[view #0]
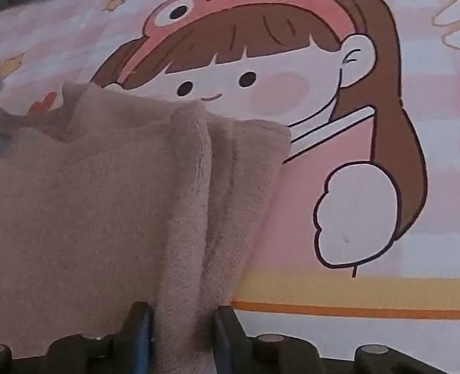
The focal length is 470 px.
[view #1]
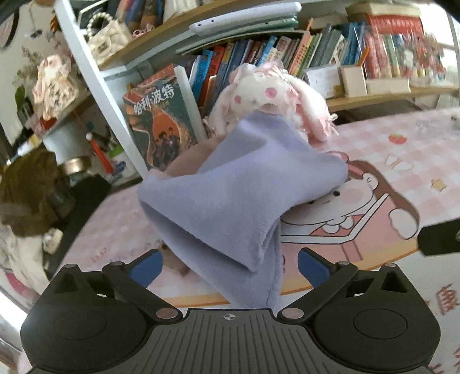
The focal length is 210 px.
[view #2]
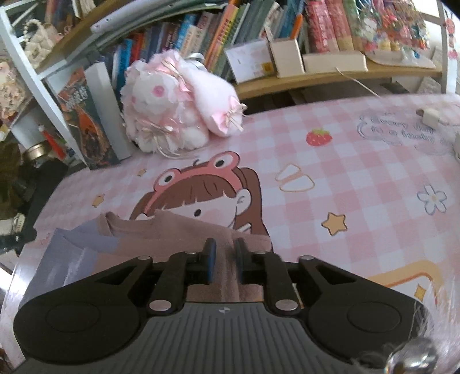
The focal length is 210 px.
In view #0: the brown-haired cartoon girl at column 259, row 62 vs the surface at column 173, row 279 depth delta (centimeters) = 9.5
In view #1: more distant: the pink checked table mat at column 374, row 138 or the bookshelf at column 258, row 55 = bookshelf
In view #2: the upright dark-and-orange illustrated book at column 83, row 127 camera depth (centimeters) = 40.3
